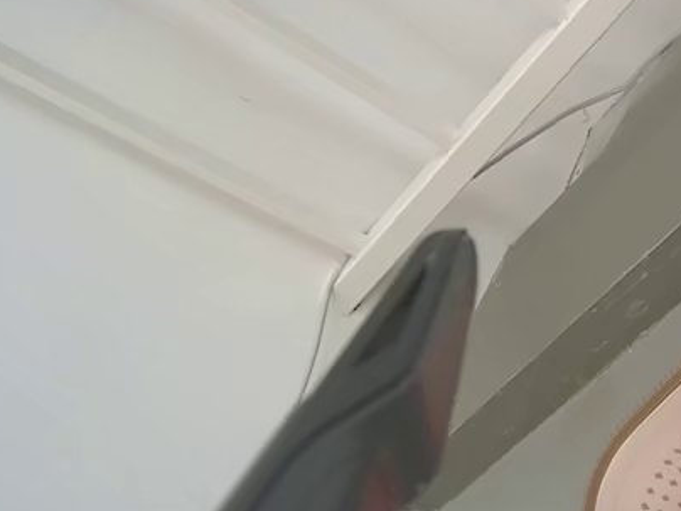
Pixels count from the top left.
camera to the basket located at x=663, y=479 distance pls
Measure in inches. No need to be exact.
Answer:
24 inches
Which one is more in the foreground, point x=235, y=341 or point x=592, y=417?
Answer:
Point x=592, y=417
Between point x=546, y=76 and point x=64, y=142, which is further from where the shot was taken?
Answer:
Point x=64, y=142
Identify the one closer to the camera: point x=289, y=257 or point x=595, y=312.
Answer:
Point x=595, y=312
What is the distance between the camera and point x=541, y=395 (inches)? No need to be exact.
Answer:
37 inches
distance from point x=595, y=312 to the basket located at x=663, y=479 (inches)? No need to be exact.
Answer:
11 inches
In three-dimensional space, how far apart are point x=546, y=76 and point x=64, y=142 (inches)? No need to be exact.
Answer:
20 inches
